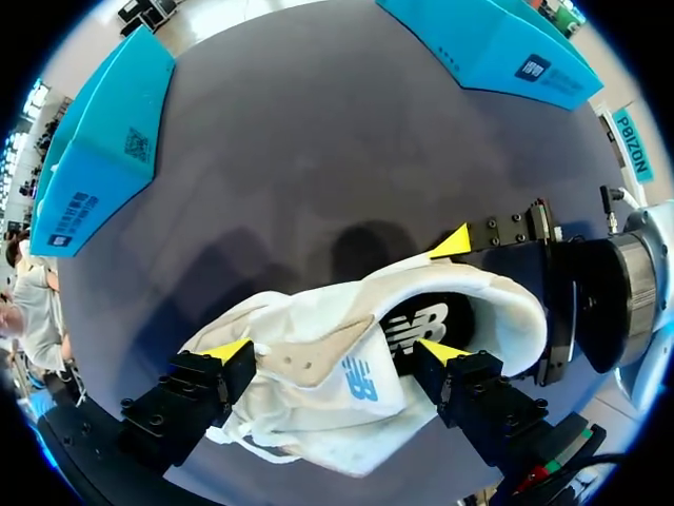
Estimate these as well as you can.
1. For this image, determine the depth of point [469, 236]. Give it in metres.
approximately 0.133 m
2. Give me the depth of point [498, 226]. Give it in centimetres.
approximately 12.2 cm
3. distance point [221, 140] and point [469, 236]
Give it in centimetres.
approximately 25.4 cm
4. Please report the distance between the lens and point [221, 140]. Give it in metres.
approximately 0.198 m
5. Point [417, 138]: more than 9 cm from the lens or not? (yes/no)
yes
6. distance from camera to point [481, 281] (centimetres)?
approximately 9.1 cm
